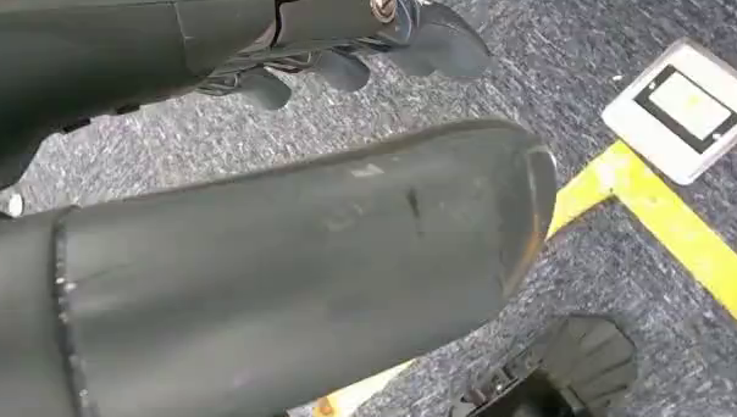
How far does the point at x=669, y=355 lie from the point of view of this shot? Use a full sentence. The point at x=669, y=355 has a depth from the camera of 52.7 centimeters.
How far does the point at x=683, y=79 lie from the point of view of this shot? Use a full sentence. The point at x=683, y=79 has a depth from the camera of 53.4 centimeters.
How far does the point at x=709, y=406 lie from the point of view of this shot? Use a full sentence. The point at x=709, y=406 has a depth from the camera of 51.0 centimeters.
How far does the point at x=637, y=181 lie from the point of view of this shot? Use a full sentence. The point at x=637, y=181 has a depth from the camera of 55.0 centimeters.
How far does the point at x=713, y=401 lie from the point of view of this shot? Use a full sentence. The point at x=713, y=401 has a depth from the camera of 50.9 centimeters.
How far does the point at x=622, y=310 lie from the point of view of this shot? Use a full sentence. The point at x=622, y=310 has a depth from the camera of 54.7 centimeters.
